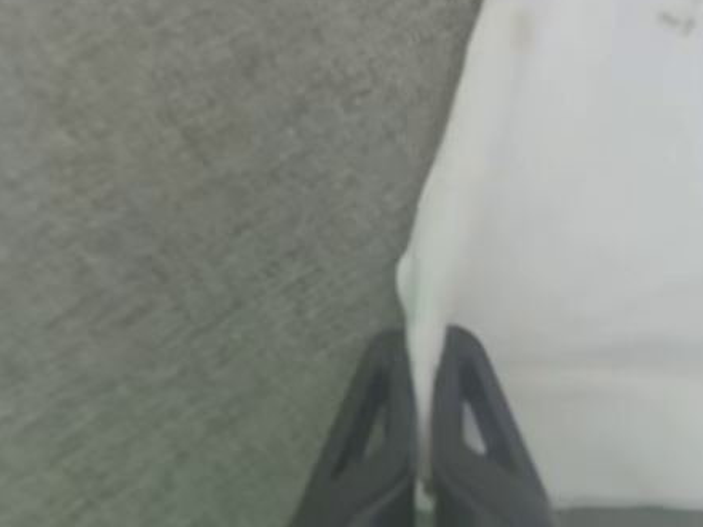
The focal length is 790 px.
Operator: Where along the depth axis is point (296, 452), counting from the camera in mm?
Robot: 97 mm.
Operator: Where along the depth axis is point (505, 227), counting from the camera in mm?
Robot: 102 mm.
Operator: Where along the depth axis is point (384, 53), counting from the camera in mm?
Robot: 107 mm.
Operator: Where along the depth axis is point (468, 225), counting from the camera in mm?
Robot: 102 mm.
